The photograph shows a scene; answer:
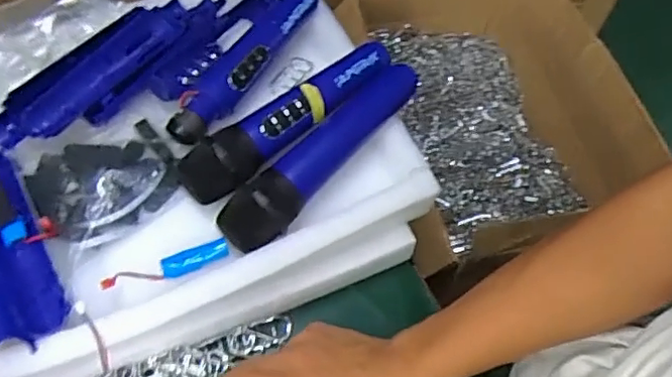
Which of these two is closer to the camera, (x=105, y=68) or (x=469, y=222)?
(x=105, y=68)

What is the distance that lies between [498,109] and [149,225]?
763 mm

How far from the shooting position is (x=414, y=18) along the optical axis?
41.39 inches

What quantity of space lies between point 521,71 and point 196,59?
2.088 feet

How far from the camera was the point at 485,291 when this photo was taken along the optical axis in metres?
0.407

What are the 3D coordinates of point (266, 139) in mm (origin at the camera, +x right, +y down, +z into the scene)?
(-54, -38, 460)

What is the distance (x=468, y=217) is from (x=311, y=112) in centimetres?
52.5

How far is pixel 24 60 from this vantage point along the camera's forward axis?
507 mm

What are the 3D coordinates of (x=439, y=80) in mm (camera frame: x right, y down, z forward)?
(189, -198, 1079)

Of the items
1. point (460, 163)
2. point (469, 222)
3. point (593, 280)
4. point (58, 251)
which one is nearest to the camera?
point (593, 280)

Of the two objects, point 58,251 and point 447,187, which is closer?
point 58,251

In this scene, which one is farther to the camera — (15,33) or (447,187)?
(447,187)

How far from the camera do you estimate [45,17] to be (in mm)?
534

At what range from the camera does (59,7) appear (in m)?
0.534

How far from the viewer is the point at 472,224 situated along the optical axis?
2.975ft

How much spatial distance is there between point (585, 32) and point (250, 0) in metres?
0.555

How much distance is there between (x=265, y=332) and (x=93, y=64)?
26.9cm

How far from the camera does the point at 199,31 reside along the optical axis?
21.29 inches

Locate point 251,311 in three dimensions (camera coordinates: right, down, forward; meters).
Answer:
(-0.068, 0.099, 0.475)

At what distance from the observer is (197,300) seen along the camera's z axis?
42.7cm

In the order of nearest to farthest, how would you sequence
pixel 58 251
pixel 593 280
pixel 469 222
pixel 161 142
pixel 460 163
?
pixel 593 280 < pixel 58 251 < pixel 161 142 < pixel 469 222 < pixel 460 163

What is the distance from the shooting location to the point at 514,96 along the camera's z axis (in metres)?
1.069

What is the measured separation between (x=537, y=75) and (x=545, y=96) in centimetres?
3.8
